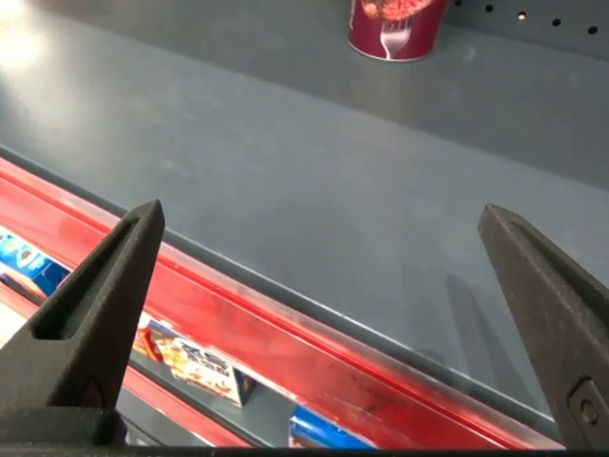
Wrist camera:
What depth does the camera see the surface at x=541, y=323 at in centimeters? Number only. 9.3
Determine whether the surface at x=537, y=259 or the surface at x=46, y=197 is closer to the camera. surface at x=537, y=259
Is the surface at x=603, y=347 nearer to the camera than the surface at x=244, y=182, or the other way round? surface at x=603, y=347
the depth at the surface at x=467, y=282 in centimeters? Number only. 18.0
